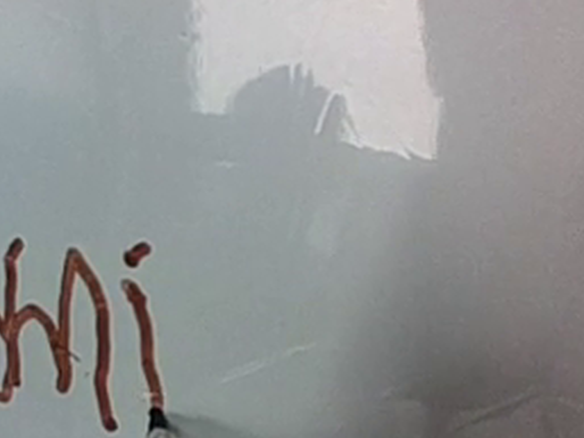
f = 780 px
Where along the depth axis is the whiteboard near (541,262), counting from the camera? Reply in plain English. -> Relative to the camera, the whiteboard near (541,262) sits at a depth of 0.114 metres.
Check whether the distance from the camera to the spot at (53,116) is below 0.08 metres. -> no
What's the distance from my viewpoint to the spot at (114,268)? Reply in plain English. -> Measured from the camera, the spot at (114,268) is 0.131 metres away.
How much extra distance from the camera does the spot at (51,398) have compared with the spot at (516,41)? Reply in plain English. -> The spot at (51,398) is more remote from the camera than the spot at (516,41) by 0.036 metres.
